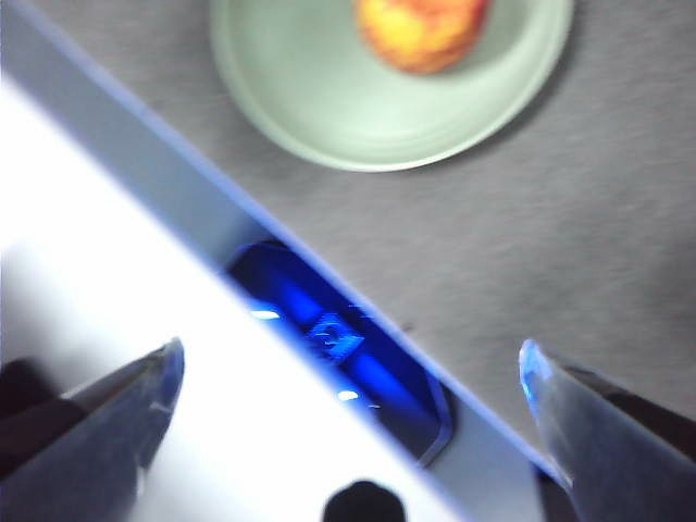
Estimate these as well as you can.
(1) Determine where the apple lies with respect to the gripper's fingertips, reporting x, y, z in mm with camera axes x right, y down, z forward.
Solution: (31, -133, 103)
